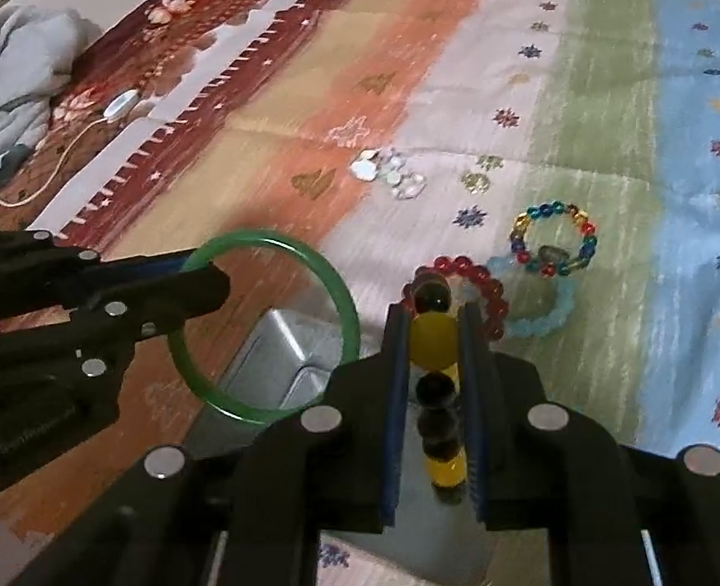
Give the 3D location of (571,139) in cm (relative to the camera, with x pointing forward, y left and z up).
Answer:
(36.8, -16.9, 12.1)

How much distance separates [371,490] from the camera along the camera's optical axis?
7.1cm

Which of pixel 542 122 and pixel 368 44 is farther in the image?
pixel 368 44

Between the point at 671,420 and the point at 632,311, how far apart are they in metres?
0.078

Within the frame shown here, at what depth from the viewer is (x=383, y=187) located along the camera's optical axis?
38.2 centimetres

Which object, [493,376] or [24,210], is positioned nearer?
[493,376]

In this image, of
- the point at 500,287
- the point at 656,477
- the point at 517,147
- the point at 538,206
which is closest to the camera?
the point at 656,477

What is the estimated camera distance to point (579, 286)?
0.981 ft

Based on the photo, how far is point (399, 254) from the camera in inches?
13.52

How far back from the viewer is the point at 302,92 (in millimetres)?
483

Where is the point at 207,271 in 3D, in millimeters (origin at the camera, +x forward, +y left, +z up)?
(181, 56, 6)

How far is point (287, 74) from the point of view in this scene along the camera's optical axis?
0.511 metres

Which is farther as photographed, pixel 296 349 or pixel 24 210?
pixel 24 210

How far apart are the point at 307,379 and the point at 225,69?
427mm

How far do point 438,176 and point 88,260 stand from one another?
0.905ft

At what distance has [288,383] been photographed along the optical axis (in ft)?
0.922

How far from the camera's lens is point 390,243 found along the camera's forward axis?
0.350 metres

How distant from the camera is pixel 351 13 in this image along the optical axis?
56.1cm

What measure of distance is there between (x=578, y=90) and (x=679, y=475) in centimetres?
42.6

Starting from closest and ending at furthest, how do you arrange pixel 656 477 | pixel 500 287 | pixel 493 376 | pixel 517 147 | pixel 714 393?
pixel 656 477, pixel 493 376, pixel 714 393, pixel 500 287, pixel 517 147

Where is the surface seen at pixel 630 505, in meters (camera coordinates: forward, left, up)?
(0.057, -0.034, -0.030)

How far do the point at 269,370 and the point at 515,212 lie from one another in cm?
20.0

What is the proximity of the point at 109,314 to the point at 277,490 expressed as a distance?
4.05 inches
